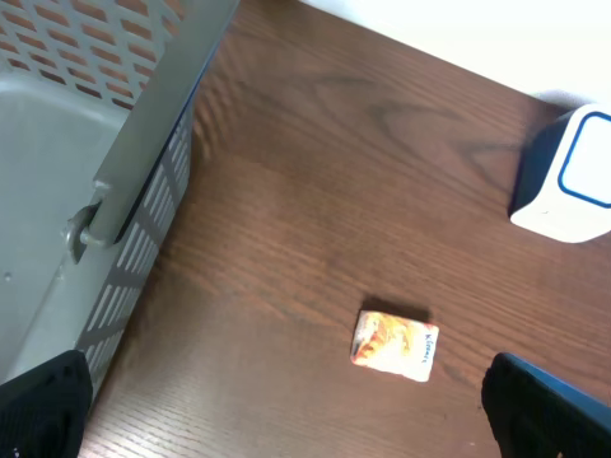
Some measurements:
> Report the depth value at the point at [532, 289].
46.6 centimetres
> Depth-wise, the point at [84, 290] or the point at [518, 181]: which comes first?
the point at [84, 290]
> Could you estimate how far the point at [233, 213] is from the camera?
43.0 centimetres
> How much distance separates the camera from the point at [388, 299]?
43.8 centimetres
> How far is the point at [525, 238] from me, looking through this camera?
47.7 centimetres
